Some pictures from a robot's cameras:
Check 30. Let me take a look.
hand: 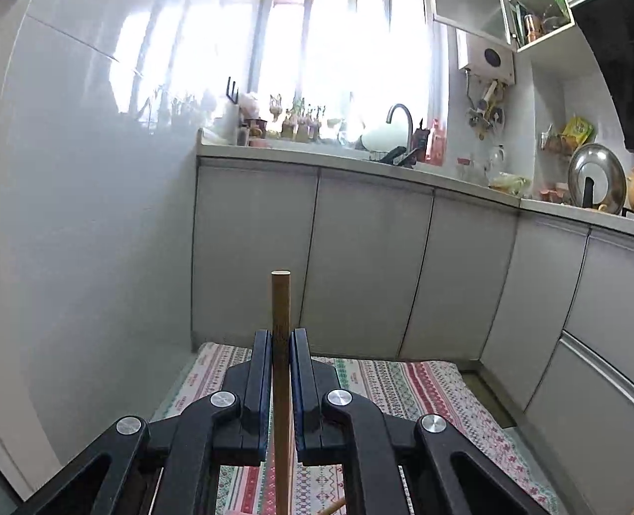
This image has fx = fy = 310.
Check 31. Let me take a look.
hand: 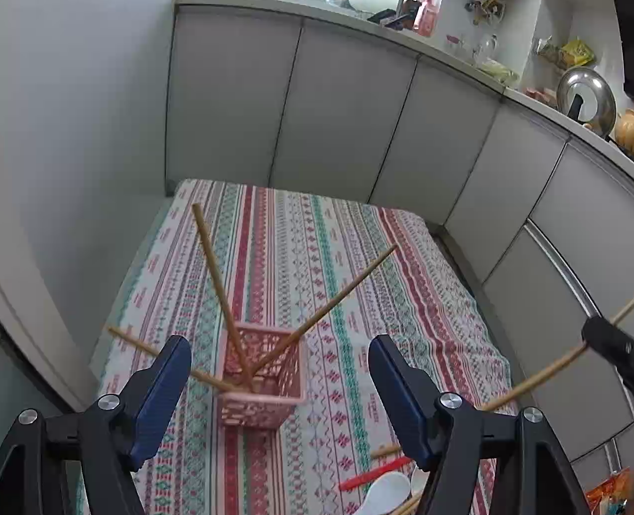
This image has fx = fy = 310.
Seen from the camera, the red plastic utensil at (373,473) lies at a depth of 284 millimetres.
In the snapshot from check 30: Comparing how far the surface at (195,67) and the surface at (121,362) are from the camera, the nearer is the surface at (121,362).
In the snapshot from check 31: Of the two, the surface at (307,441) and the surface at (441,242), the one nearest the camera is the surface at (307,441).
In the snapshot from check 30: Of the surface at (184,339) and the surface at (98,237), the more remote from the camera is the surface at (184,339).
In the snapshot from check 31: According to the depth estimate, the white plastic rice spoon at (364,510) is 245 millimetres from the camera.
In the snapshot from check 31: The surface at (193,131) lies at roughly 948 millimetres from the camera.
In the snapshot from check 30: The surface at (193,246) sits 1007 millimetres from the camera.
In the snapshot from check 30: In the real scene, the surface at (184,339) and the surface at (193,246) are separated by 344 millimetres, point to point.
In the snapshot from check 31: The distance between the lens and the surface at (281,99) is 918 millimetres.
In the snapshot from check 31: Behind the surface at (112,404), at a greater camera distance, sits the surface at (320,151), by 999 millimetres.
